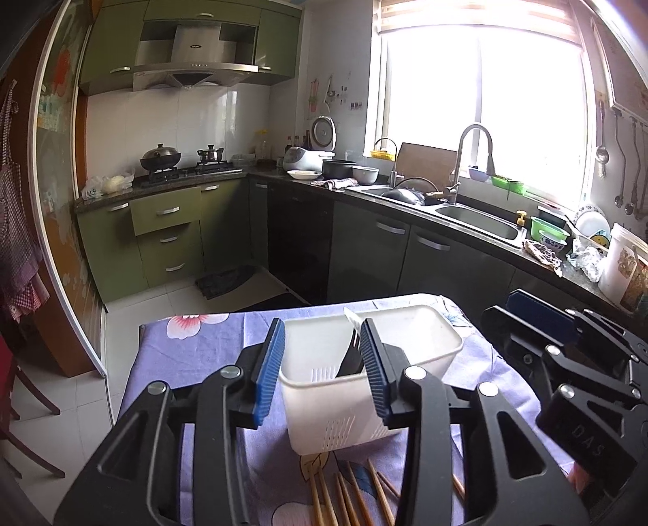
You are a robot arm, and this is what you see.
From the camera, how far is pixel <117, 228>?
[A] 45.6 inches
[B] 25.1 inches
A
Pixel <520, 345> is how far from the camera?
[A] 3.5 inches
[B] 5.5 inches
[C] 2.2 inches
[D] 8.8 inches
A
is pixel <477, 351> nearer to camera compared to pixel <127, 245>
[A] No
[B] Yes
B
